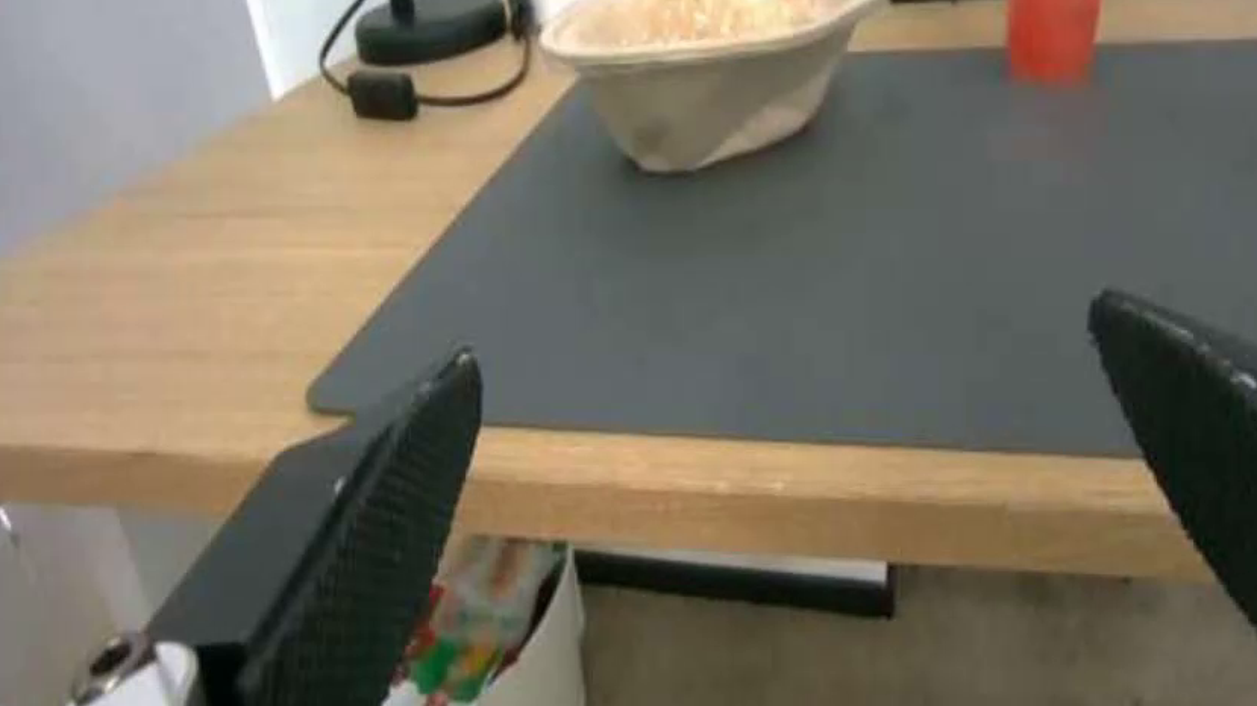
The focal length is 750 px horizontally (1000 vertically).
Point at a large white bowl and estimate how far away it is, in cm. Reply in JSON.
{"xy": [683, 105], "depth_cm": 40.7}
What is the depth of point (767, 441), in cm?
26.1
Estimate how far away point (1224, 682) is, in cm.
110.3
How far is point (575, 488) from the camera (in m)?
0.257
